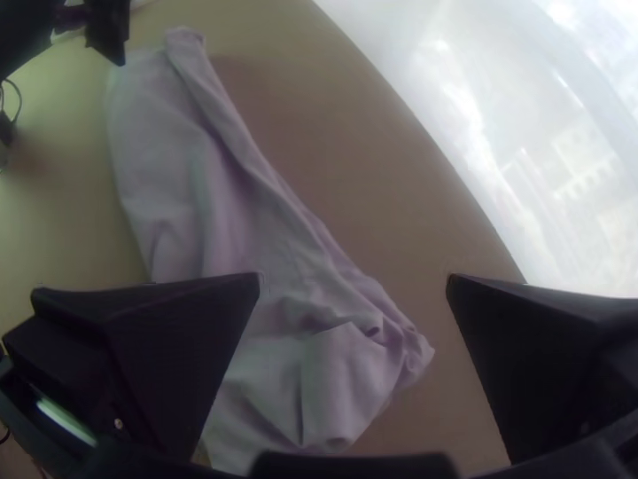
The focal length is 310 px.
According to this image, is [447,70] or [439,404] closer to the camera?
[439,404]

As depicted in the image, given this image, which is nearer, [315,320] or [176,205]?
[315,320]

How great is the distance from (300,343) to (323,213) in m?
0.155

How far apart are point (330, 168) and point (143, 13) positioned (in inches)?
21.15

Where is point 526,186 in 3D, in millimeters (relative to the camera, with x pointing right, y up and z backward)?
(403, 94, -488)

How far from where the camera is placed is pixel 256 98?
0.386 metres

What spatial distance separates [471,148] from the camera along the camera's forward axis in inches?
22.66

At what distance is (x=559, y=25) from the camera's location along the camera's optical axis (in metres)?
0.268

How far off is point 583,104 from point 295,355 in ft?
1.747

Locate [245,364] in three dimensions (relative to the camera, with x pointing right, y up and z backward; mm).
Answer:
(-72, -119, -267)

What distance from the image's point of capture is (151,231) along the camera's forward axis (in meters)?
0.305

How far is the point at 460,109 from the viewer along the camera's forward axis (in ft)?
1.810

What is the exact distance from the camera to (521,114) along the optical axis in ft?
1.404

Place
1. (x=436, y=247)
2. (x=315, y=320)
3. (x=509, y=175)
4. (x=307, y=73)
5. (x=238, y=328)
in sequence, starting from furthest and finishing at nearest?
(x=509, y=175) → (x=307, y=73) → (x=436, y=247) → (x=315, y=320) → (x=238, y=328)

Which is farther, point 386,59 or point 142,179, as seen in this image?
point 386,59

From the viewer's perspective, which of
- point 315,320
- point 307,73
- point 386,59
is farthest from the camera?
point 386,59

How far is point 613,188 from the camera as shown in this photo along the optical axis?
31.5 cm

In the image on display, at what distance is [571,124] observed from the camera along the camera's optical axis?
346 millimetres

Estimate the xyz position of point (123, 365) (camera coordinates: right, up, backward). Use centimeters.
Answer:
(-3.8, -2.5, -4.7)

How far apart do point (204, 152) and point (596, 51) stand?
577 mm

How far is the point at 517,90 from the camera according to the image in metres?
0.409

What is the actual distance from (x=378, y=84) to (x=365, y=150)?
137mm

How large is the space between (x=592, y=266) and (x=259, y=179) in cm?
59.8
